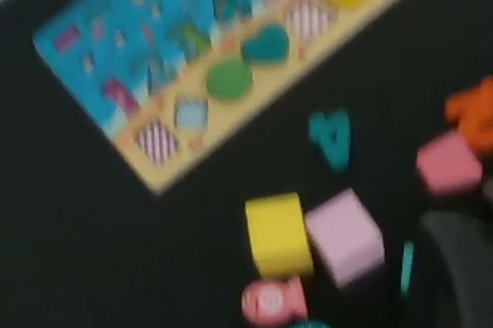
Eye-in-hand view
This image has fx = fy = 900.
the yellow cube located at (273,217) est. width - 3.7 cm
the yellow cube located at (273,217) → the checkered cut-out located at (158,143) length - 13.0 cm
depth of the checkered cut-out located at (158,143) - 70.5 cm
